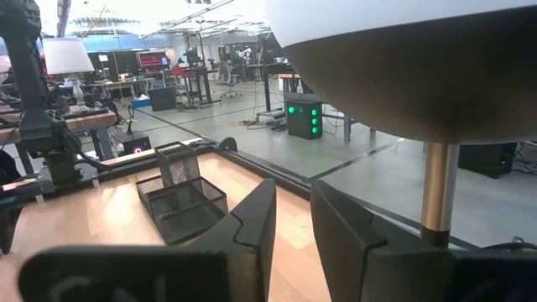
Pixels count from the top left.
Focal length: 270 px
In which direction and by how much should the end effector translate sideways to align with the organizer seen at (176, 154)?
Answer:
From here, 7.0 in left.
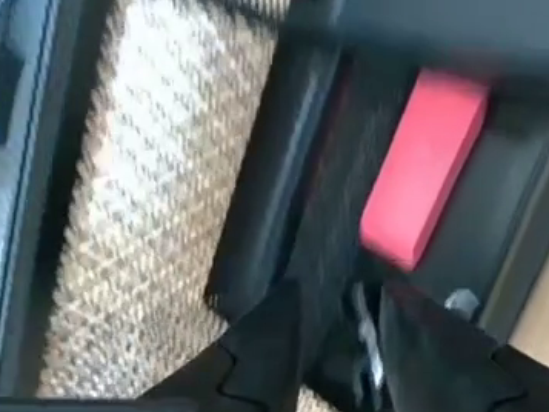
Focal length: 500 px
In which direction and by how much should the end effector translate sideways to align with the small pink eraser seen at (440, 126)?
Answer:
From here, 1.3 in right.
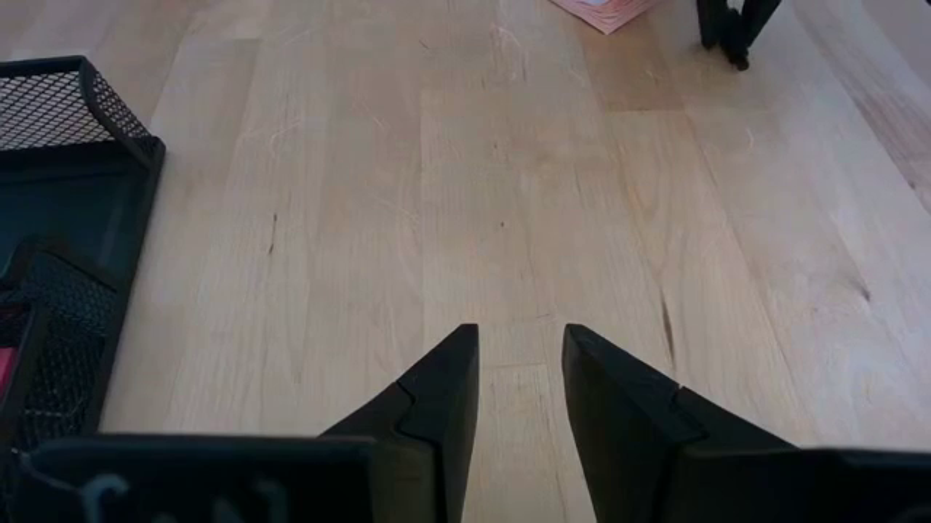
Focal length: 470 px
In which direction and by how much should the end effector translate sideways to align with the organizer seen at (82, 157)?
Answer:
From here, 7.9 in left.
